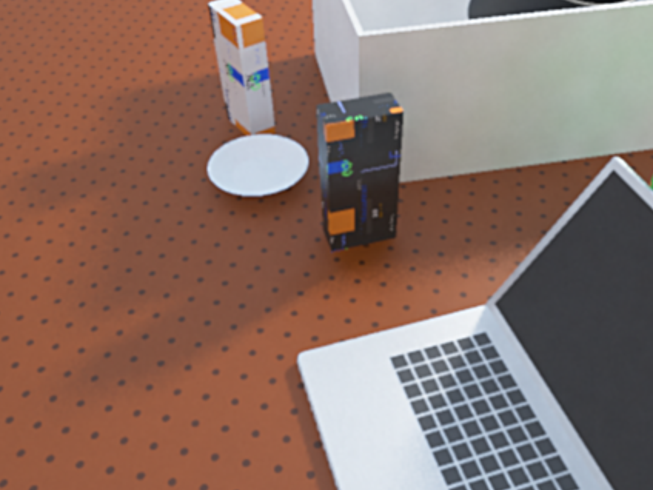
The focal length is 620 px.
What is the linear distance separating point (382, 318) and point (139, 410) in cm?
28.0

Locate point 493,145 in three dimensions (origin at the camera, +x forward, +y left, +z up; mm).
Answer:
(868, -231, 136)

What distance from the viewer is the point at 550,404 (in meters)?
0.601

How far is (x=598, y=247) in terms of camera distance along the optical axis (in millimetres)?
592

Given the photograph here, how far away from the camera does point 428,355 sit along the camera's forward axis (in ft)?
2.135

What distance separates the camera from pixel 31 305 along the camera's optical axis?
740 mm

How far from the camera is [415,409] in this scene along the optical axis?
60.4 centimetres

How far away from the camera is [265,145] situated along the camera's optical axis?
3.074ft

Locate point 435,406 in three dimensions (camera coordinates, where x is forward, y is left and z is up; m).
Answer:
(0.606, -0.107, -0.160)

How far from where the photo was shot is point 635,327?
54.4 cm

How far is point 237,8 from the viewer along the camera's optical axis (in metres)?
0.878

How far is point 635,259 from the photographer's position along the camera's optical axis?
0.557 metres

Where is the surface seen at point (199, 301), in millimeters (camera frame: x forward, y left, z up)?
(736, 150, -67)
